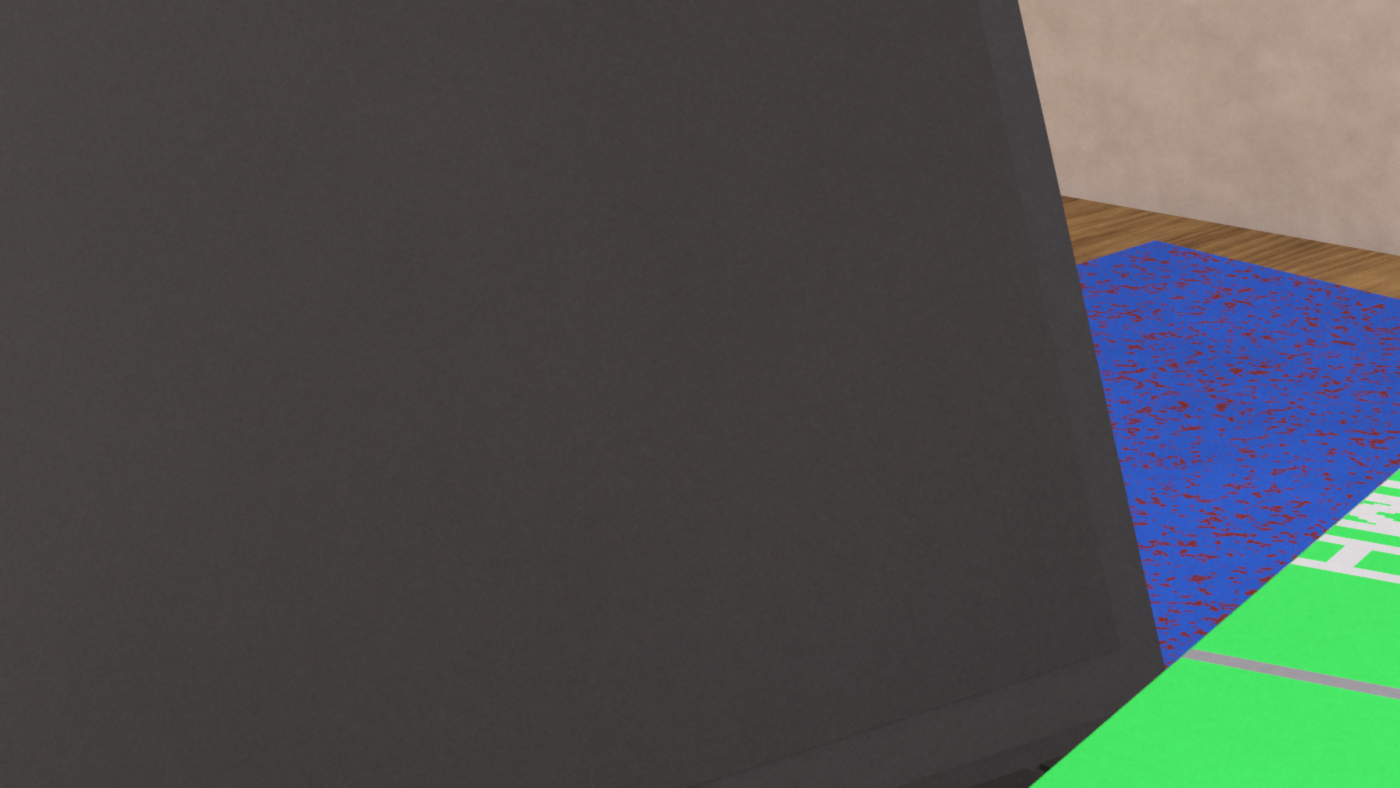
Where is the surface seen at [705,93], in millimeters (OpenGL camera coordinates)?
(1, 42, -659)

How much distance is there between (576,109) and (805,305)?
48mm

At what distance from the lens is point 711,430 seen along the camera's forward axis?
0.652m

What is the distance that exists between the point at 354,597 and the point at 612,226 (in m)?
0.070

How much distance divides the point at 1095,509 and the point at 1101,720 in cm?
3.2

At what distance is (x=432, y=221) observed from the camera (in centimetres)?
62.4

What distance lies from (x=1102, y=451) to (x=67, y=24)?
0.189m

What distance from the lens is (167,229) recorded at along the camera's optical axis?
1.953 ft

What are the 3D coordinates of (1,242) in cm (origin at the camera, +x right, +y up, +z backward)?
(-8.7, 1.9, -57.9)

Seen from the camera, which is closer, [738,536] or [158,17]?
[158,17]

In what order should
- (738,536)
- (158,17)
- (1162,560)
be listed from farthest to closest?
(1162,560), (738,536), (158,17)

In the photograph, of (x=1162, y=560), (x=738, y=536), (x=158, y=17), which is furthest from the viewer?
(x=1162, y=560)

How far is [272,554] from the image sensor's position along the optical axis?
1.967ft

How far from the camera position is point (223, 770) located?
590 mm

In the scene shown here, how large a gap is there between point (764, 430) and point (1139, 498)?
189 millimetres

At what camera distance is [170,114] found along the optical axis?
59.8 cm

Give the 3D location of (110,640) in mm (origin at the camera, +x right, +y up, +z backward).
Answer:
(-73, -31, -582)

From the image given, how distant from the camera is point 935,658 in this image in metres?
0.674

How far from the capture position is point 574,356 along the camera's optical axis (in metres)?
0.637

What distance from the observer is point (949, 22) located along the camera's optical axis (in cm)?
69.2

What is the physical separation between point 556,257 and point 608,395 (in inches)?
0.80

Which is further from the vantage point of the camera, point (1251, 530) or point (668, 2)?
point (1251, 530)

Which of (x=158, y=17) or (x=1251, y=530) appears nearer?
(x=158, y=17)
